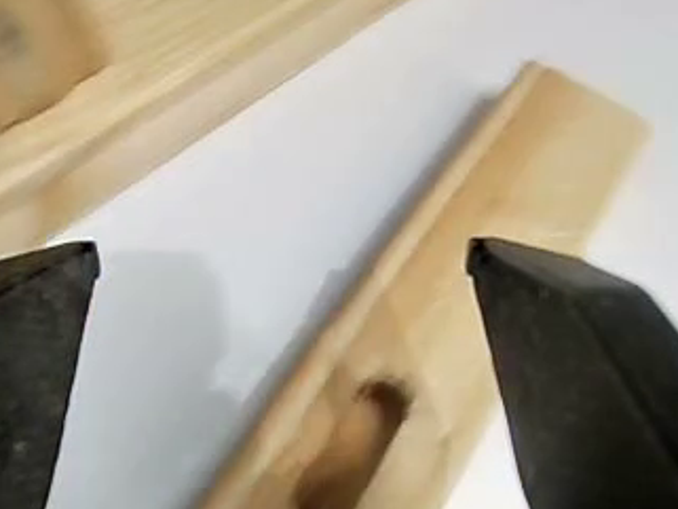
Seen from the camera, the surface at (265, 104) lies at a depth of 18.0 centimetres.
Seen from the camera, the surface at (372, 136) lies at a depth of 17.7 centimetres.
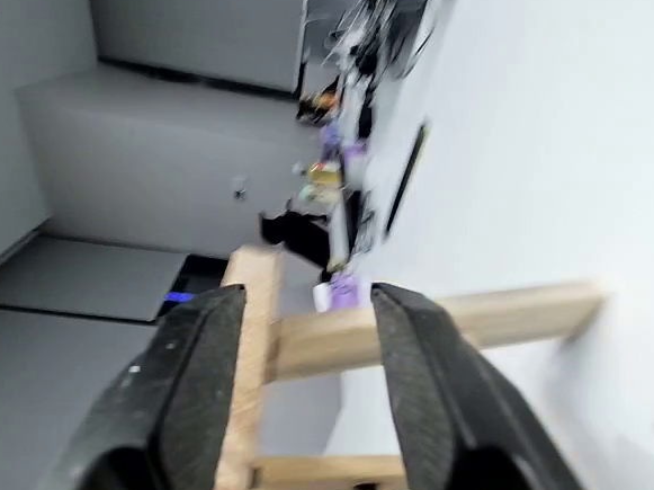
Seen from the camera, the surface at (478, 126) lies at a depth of 39.8 centimetres.
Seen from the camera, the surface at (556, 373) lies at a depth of 23.3 centimetres.
